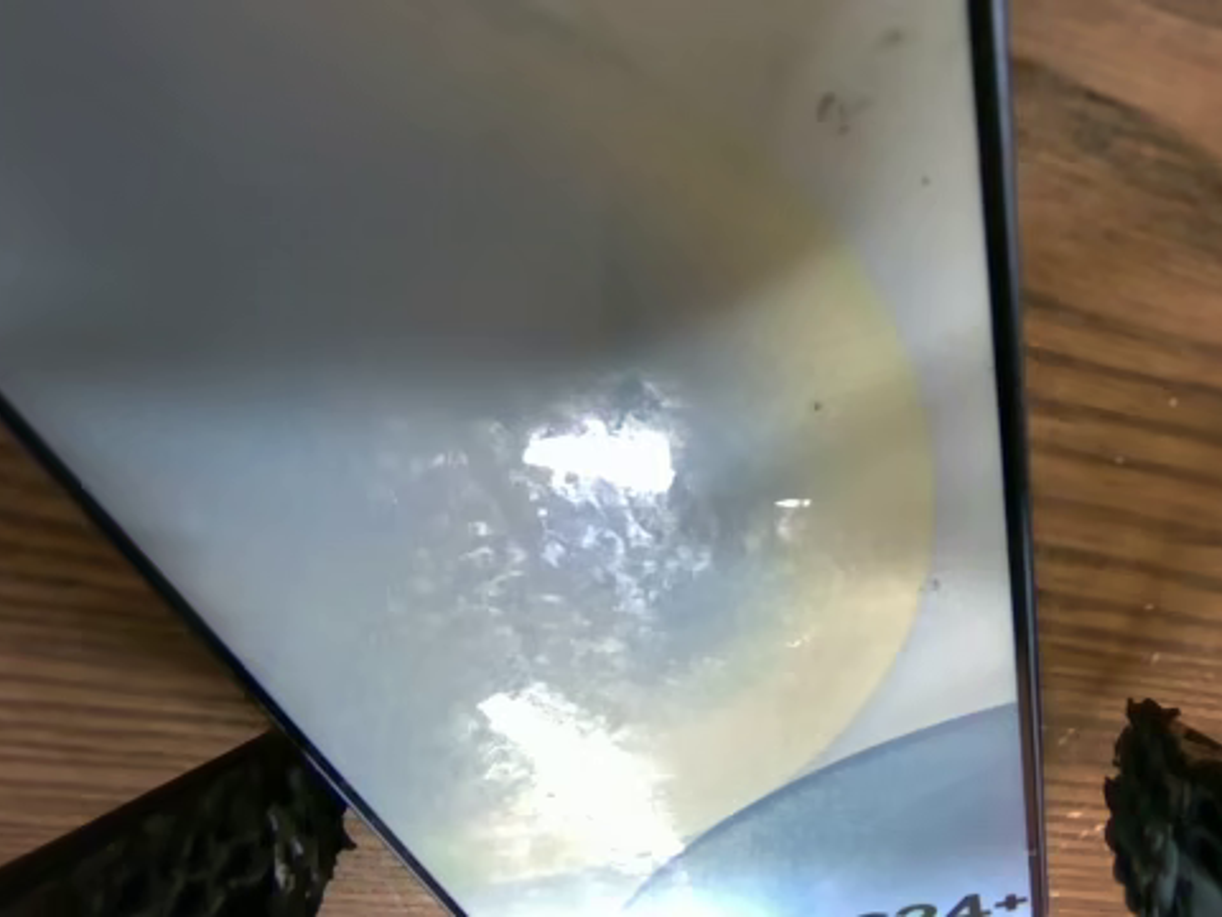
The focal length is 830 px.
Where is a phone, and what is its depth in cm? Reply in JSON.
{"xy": [474, 304], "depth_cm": 6.7}
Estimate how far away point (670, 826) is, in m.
0.11
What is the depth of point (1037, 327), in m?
0.07
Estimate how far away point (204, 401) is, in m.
0.07
